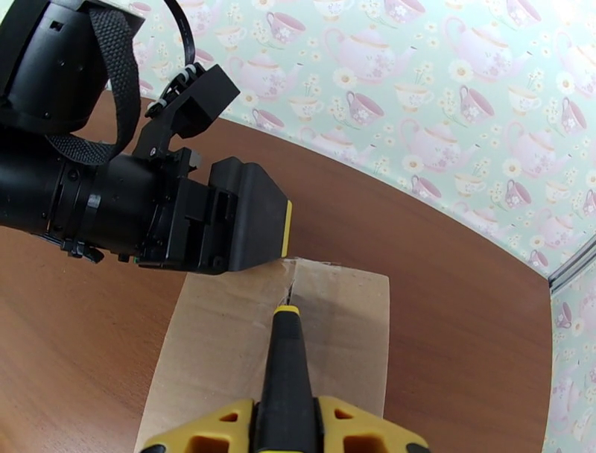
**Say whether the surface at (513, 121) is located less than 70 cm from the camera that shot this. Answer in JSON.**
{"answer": true}

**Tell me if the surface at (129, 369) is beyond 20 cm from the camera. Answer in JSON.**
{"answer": true}

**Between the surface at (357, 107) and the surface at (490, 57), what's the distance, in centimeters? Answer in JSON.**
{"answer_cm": 24.8}

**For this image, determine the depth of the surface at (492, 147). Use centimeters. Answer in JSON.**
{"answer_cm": 40.9}

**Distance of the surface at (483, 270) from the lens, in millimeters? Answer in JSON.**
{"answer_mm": 453}

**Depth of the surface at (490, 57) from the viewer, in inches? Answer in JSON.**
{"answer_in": 12.0}

